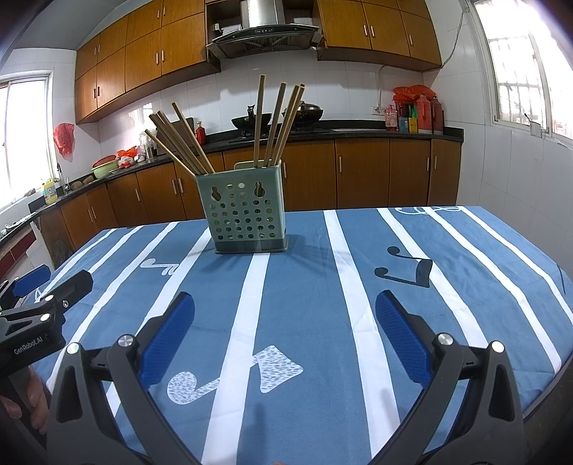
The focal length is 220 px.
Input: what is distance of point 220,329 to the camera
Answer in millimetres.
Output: I'd estimate 227 millimetres.
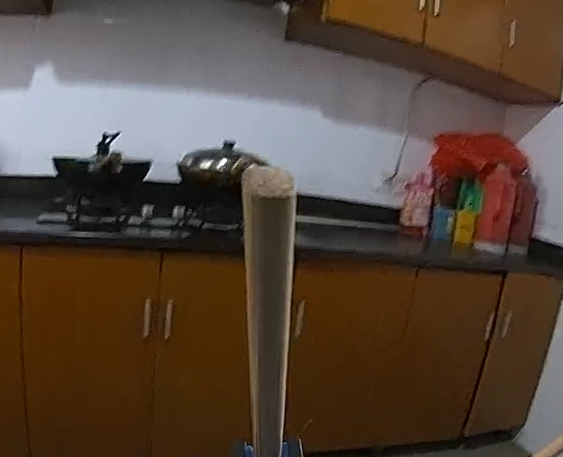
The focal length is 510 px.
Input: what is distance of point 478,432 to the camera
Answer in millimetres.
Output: I'd estimate 1806 millimetres.
